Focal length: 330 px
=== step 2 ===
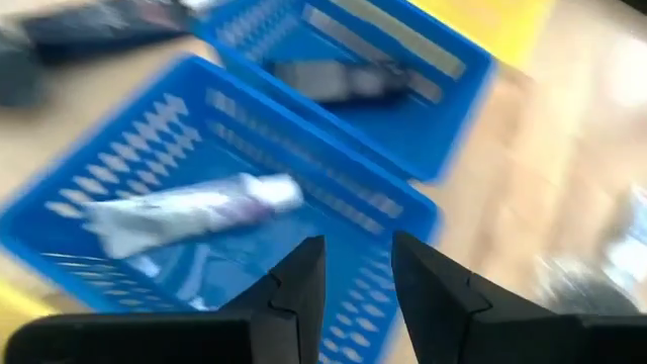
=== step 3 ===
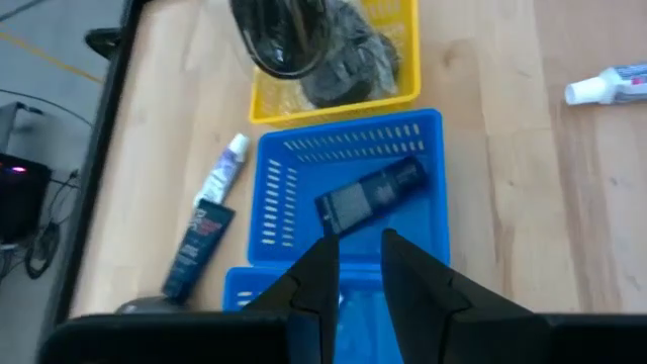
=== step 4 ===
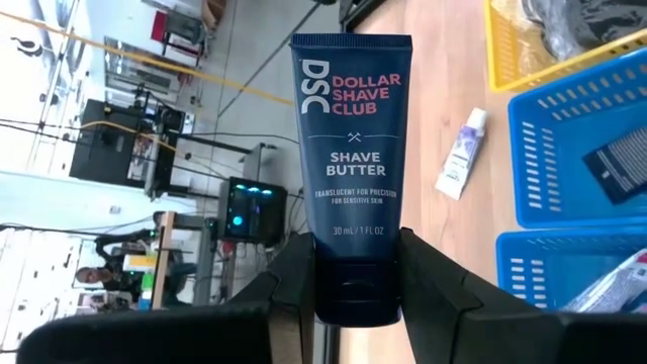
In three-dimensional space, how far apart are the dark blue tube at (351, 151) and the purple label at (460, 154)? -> Around 0.295 meters.
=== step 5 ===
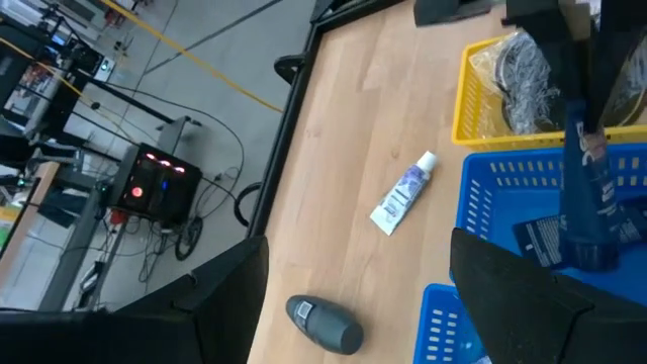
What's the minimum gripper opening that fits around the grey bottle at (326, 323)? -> Around 0.044 meters.
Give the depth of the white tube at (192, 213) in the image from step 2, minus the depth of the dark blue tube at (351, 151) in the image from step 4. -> 0.062 meters.
